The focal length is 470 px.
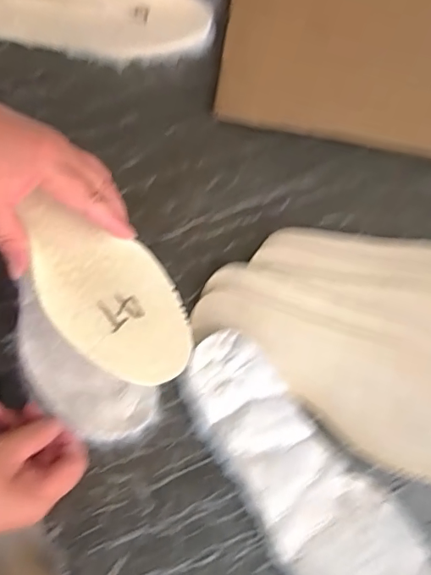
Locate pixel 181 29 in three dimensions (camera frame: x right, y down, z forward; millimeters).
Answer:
(-35, -263, 519)

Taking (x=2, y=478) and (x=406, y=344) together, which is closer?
(x=2, y=478)

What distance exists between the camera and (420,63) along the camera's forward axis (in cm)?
51.3

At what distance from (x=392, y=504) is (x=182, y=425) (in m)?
0.176

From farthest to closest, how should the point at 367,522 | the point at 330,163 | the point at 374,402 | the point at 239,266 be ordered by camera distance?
the point at 330,163 > the point at 239,266 > the point at 374,402 > the point at 367,522

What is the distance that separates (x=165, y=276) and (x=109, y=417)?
0.118m

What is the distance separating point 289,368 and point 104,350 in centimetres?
15.6

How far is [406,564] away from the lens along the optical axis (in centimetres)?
32.7

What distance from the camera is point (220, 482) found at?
1.192 feet

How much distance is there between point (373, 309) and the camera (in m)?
0.398

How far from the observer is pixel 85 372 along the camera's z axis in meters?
0.384

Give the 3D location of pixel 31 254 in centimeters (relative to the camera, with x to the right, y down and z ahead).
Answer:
(-12.7, -2.0, 32.9)

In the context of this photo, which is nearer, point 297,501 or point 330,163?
point 297,501

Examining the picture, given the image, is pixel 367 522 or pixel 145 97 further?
pixel 145 97

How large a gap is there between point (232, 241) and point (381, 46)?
0.272 meters

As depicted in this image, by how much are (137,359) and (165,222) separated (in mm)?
171

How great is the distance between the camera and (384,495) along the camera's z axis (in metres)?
0.347

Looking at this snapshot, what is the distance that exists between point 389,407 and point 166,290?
204mm

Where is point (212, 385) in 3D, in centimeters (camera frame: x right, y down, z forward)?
(-0.3, 8.2, 37.7)

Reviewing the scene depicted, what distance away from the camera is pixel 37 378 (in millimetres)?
373

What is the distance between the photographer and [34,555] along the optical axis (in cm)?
106.4

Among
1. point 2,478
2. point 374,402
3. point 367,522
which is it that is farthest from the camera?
point 374,402

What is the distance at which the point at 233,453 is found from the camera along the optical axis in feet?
1.176
